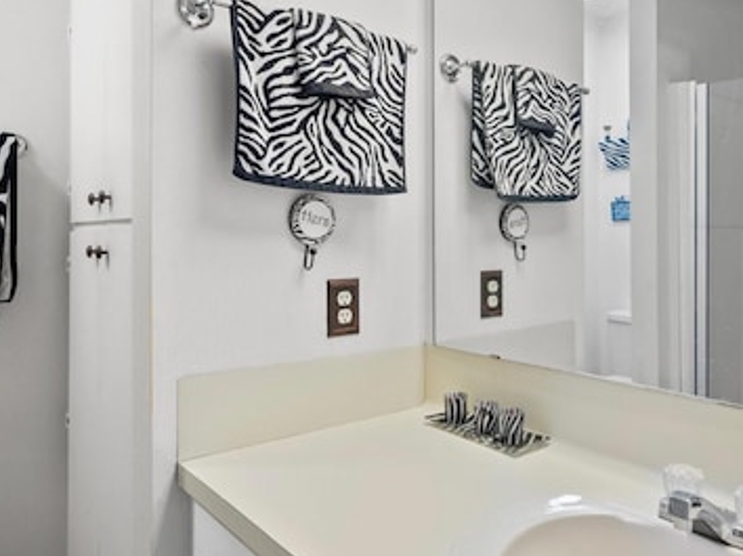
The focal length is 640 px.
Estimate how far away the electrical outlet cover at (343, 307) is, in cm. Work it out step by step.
Opposite edges: (342, 278), (342, 336)
Actual size ≈ 12.6 cm
Size in pixels = 336 - 278 = 58 px
Distance = focal length · actual size / size in pixels = 640 · 12.6 / 58 = 139.0 cm
